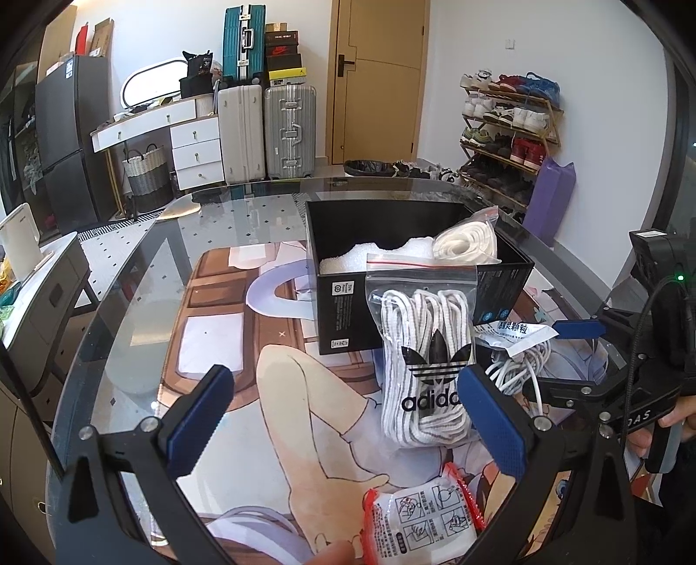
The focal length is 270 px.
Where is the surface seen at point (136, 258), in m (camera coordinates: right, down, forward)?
(-0.298, -0.043, 0.290)

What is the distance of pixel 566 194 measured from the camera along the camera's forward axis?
3.372ft

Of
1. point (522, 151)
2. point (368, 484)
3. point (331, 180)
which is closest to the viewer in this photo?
point (368, 484)

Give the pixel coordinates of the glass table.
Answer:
(131, 278)

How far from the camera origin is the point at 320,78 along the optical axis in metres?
1.70

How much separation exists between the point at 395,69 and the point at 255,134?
144.7 centimetres

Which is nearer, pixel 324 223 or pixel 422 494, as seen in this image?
pixel 422 494

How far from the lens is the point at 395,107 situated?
2045 mm

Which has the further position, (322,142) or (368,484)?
(322,142)

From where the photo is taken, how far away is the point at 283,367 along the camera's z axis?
7.27 inches

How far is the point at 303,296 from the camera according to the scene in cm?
24.5

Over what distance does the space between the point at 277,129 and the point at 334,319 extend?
1.75m

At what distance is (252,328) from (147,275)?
0.18 metres

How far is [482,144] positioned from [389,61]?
1.24m

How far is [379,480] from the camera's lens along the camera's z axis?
0.13 m

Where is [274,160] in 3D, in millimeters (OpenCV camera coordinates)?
(-494, -876, 1631)

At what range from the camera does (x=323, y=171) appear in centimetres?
205.1

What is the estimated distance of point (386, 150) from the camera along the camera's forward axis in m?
2.33
